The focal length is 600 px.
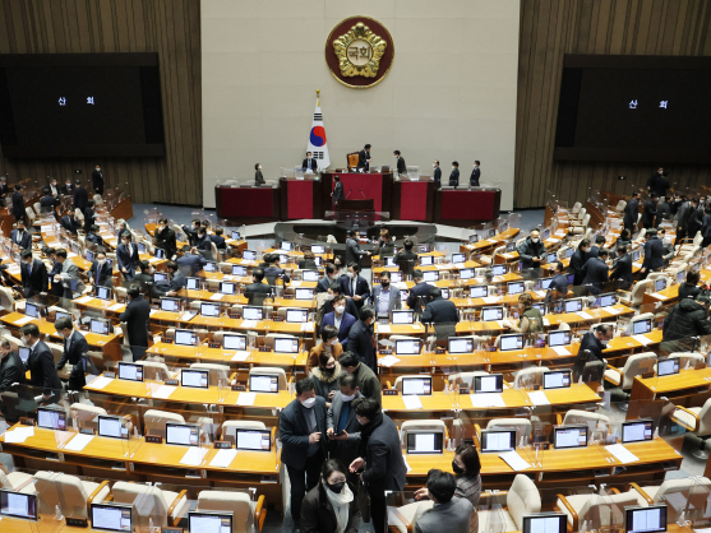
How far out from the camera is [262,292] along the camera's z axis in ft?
32.9

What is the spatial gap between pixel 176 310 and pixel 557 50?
1543 cm

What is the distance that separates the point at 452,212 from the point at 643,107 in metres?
6.95

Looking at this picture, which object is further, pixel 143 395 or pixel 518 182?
pixel 518 182

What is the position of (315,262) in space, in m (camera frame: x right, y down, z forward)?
(-0.90, -0.10, 13.77)

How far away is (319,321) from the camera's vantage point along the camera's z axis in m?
8.78

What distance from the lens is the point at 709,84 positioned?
18.5 metres

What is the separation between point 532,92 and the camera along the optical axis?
1981 centimetres

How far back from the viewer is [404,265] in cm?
1274

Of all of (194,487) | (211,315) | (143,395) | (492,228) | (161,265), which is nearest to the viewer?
(194,487)

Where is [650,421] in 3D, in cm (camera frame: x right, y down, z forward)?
(303, 160, 613)

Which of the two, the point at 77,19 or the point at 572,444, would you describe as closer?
the point at 572,444

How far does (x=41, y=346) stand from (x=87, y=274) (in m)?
5.80

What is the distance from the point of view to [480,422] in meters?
6.41

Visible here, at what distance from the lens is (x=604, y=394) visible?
757 centimetres

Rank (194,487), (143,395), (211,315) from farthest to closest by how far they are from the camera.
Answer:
1. (211,315)
2. (143,395)
3. (194,487)

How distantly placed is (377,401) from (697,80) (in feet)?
60.1

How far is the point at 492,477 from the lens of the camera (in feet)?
18.8

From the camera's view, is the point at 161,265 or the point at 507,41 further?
the point at 507,41

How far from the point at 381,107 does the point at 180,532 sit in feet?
56.2

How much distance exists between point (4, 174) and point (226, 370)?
59.1 feet

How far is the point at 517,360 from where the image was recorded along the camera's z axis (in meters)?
8.15

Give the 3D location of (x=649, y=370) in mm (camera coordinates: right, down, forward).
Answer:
(3770, 1336, 7651)
